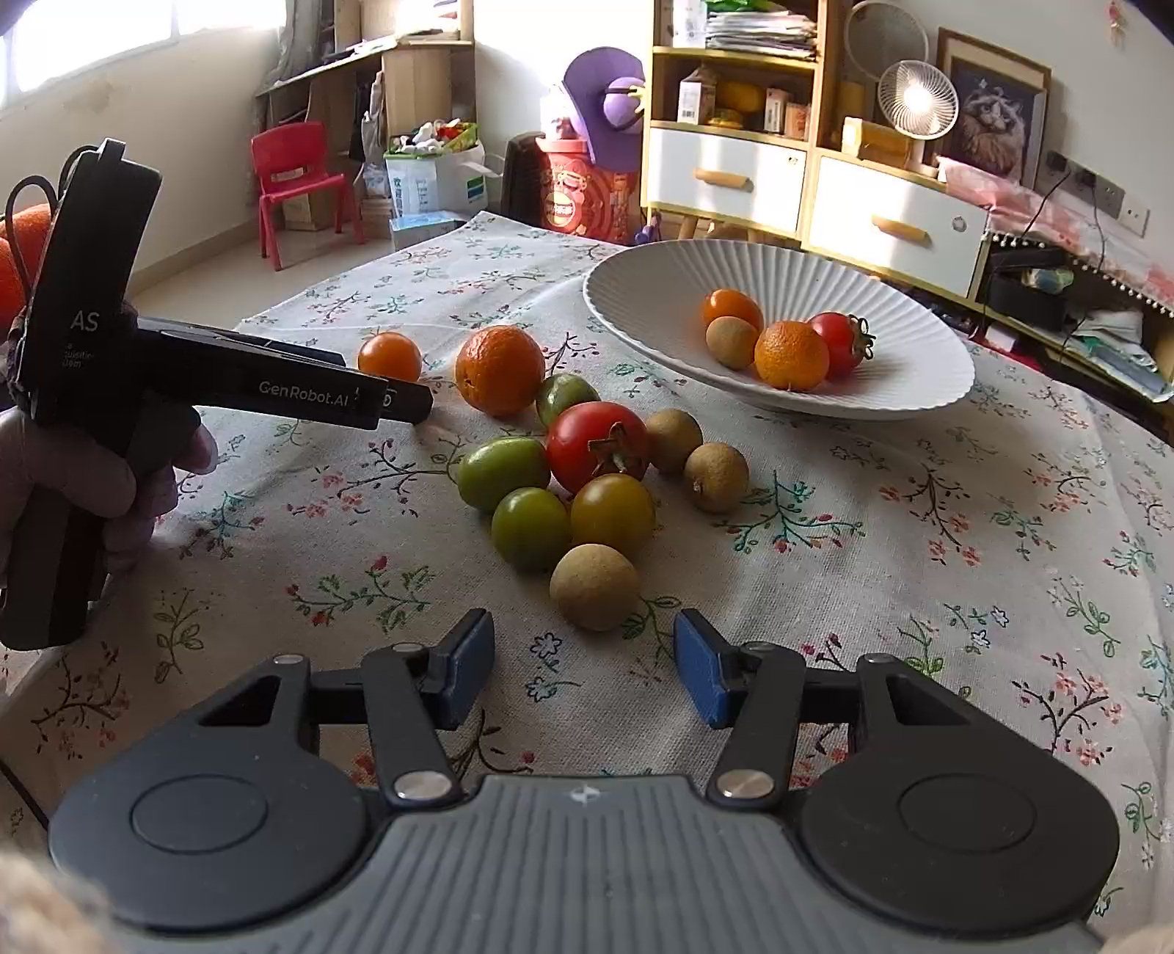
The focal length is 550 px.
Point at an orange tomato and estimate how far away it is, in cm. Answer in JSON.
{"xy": [389, 358], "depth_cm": 25.1}
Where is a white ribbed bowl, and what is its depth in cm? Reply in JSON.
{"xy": [911, 368], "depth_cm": 23.9}
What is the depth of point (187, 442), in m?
0.16
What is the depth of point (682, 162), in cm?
101.4
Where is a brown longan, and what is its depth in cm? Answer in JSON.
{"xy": [595, 588], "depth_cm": 15.3}
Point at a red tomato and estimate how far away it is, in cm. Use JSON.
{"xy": [595, 447], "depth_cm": 18.3}
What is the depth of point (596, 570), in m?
0.15
